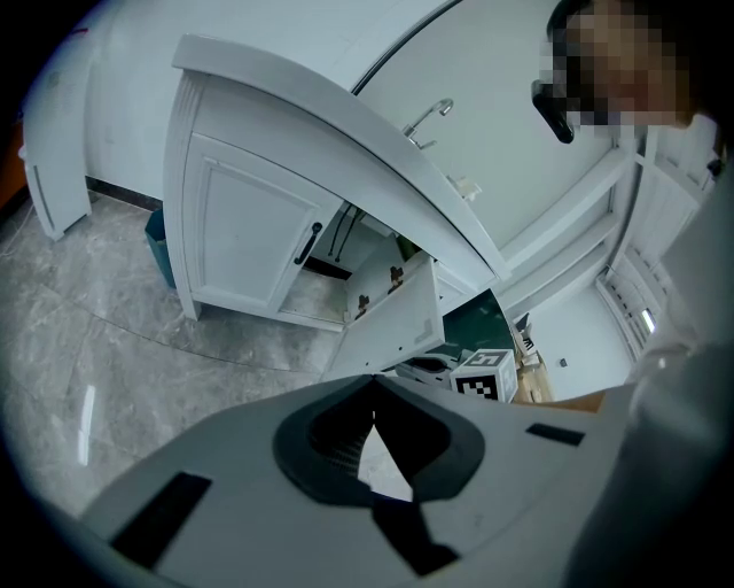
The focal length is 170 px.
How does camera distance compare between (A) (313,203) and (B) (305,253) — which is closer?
(A) (313,203)

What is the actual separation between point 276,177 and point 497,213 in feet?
4.647

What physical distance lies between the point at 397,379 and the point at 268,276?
0.436m

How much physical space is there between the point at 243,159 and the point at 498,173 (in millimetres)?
1279

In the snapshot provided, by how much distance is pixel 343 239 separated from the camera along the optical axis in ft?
2.838

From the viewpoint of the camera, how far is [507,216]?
3.529 feet

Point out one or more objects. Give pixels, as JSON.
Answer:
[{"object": "open door", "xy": [396, 332]}]

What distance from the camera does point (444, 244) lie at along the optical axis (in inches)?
16.19

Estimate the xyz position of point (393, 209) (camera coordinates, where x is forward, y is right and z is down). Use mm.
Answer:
(322, 47, -165)

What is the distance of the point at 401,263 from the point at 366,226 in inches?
15.04

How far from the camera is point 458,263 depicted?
48.0 cm

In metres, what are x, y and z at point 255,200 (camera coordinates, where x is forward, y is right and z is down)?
(0.260, -0.210, -0.169)

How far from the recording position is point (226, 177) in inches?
8.32

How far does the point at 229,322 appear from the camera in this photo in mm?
596

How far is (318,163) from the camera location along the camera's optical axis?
233 millimetres

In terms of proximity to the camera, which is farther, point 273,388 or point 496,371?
point 273,388

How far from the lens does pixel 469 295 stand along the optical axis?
0.635 meters

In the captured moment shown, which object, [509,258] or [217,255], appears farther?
[509,258]
